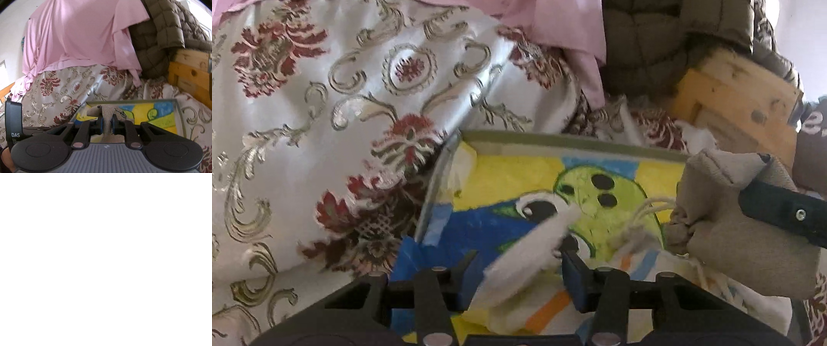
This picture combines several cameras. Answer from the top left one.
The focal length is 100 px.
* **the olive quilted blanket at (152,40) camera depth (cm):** 43.9
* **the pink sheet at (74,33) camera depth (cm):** 69.5
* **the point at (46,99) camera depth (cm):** 42.0
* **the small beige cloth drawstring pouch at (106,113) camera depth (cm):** 11.9
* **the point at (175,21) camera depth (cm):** 25.6
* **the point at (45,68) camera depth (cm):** 59.2
